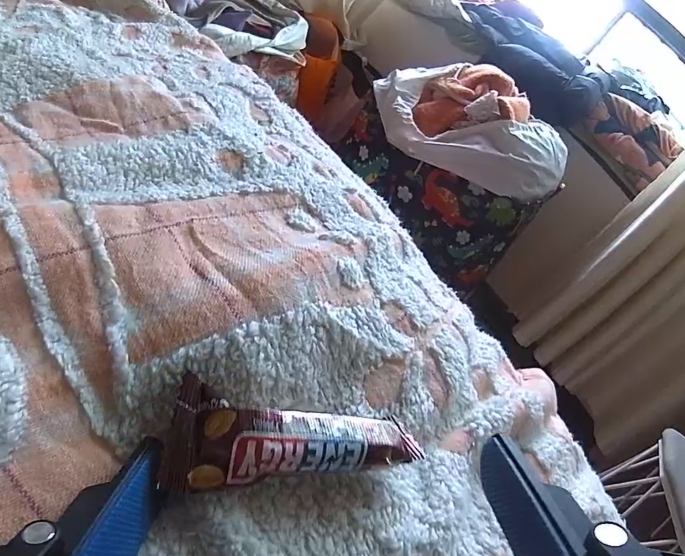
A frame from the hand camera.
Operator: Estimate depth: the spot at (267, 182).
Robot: About 19.9 centimetres from the camera.
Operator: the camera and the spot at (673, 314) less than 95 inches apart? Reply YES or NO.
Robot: YES
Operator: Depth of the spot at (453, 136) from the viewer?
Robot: Around 90.2 centimetres.
